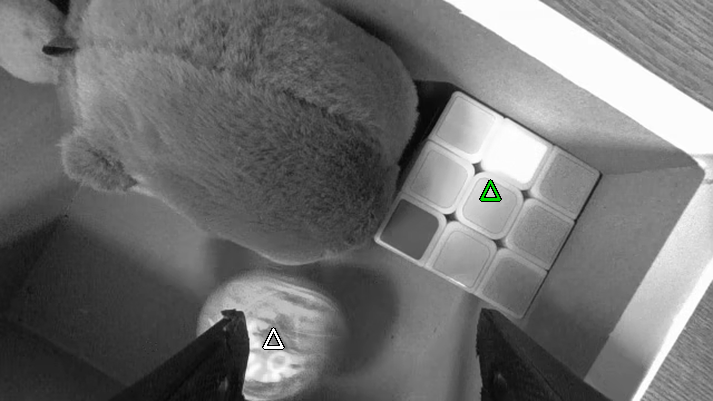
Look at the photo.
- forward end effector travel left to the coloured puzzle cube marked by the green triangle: 2.6 cm
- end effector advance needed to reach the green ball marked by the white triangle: 4.3 cm
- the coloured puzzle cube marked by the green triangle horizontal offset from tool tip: Right 4.0 cm
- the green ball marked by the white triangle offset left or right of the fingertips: Left 3.4 cm
